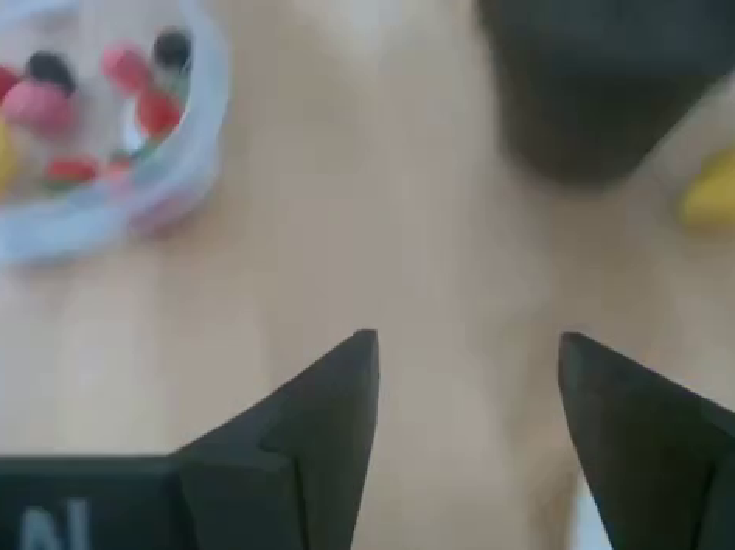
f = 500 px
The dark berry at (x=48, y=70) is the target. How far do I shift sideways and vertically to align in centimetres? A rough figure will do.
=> 23 centimetres left, 7 centimetres up.
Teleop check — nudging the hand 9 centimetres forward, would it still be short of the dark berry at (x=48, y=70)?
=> Yes.
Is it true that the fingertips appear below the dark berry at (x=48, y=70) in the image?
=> Yes.
